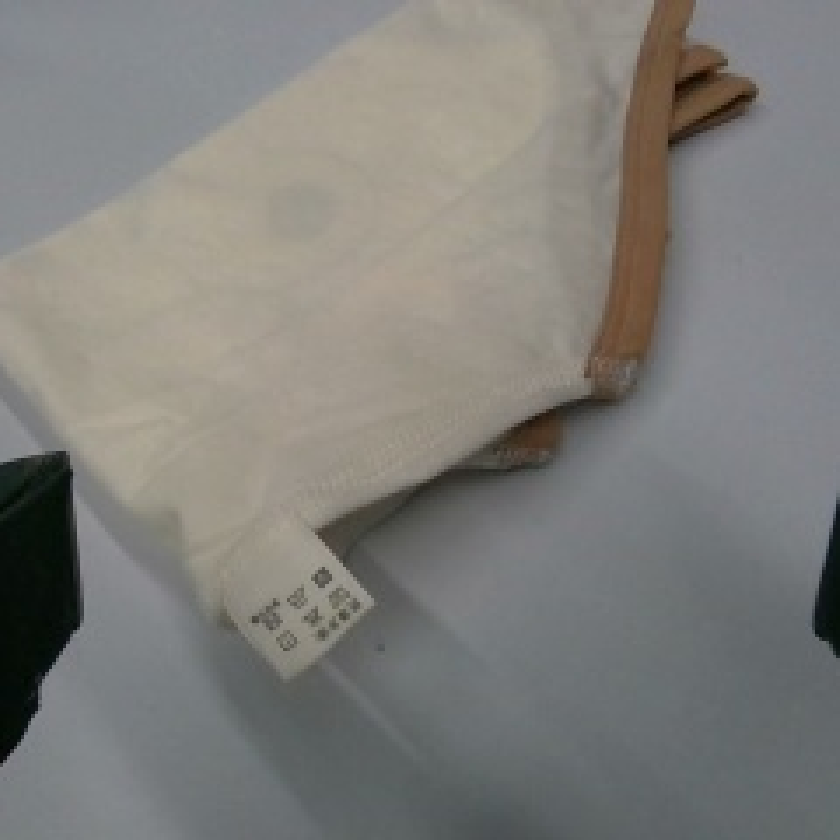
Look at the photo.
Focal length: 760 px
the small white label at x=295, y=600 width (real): 19 millimeters
